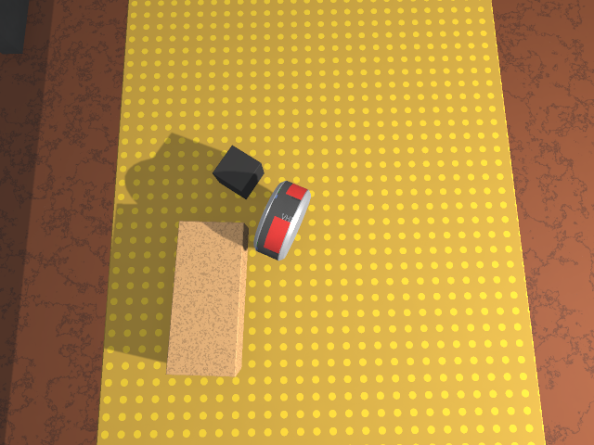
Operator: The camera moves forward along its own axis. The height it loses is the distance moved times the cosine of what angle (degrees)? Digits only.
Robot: 10
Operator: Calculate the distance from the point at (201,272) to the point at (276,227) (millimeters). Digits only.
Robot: 101
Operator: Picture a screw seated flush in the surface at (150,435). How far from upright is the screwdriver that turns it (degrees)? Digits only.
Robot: 0
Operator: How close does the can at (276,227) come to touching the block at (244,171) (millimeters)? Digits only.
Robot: 35
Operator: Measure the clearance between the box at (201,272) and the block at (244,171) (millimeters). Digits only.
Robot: 36
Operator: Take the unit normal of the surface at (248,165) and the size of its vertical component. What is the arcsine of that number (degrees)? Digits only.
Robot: 90
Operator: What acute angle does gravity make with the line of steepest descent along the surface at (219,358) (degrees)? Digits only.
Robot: 90
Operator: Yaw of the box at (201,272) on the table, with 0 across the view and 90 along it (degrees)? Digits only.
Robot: 88
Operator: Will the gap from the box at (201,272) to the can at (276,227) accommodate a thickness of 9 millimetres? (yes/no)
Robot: Yes.
